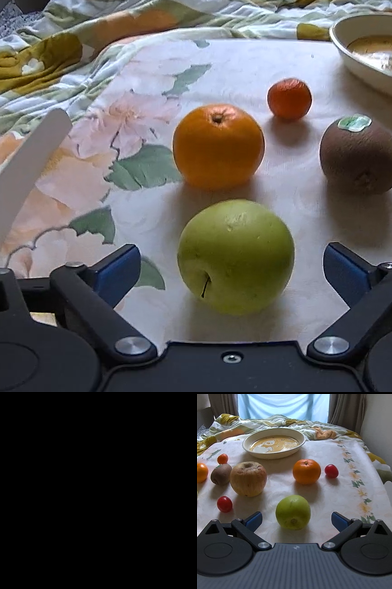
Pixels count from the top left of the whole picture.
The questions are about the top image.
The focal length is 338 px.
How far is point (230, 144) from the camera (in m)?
0.191
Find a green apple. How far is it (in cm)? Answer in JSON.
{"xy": [235, 256], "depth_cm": 13.3}
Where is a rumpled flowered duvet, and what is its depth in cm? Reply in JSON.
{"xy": [51, 37], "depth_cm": 81.7}
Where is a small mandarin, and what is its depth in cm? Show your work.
Pixel: (289, 98)
Edges: (269, 107), (311, 93)
Size in the image = √((311 - 269)² + (107 - 93)²) = 44 px
Physical size ≈ 3.5 cm
Distance from the camera = focal length · physical size / size in the image = 338 · 3.5 / 44 = 26.9 cm
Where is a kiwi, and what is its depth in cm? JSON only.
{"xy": [359, 155], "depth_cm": 18.3}
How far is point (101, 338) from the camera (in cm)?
6.1
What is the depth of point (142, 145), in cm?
25.7
